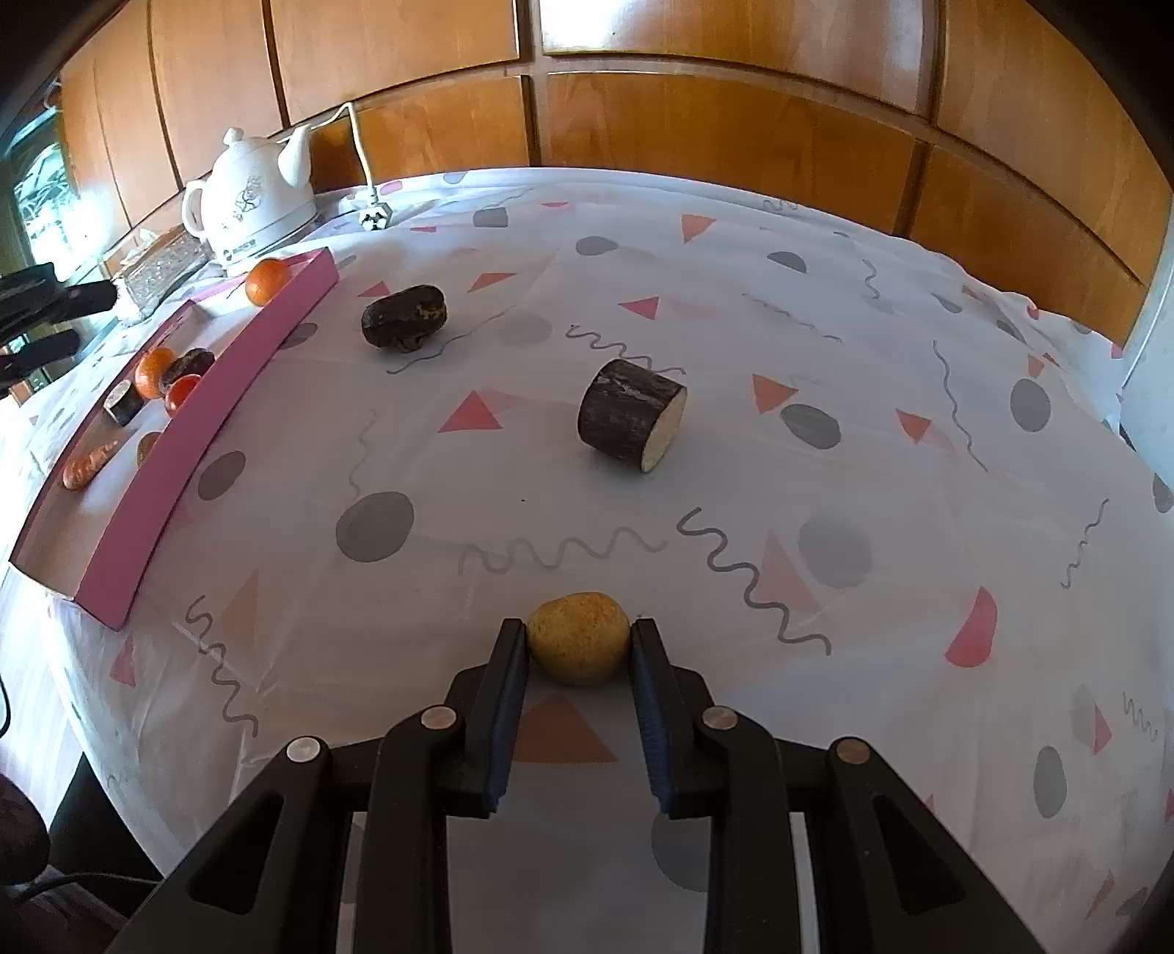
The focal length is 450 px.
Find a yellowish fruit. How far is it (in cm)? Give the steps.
Location: (577, 637)
Edge pixels: (527, 638), (629, 638)
Span in the image = 629 - 527 = 102 px
True span ≈ 2.6 cm
Depth = focal length · true span / span in the image = 450 · 2.6 / 102 = 11.5 cm
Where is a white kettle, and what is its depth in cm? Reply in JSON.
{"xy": [254, 197], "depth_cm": 31.9}
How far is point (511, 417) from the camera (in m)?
0.186
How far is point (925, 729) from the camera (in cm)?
10.0
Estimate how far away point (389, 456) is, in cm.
17.4
